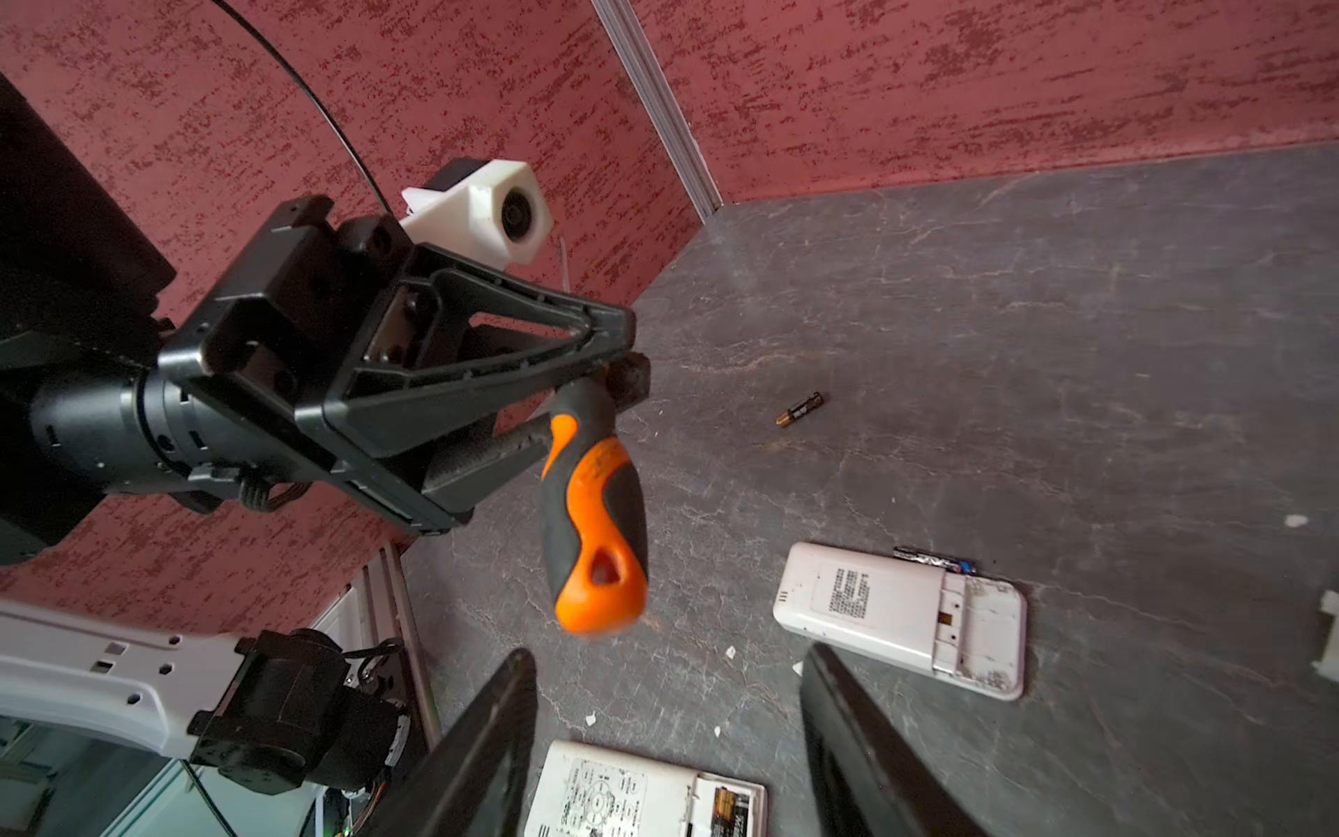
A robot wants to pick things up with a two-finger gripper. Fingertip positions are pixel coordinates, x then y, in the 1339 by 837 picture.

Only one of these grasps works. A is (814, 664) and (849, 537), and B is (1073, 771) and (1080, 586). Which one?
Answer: A

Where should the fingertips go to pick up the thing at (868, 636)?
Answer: [[876, 683], [902, 536]]

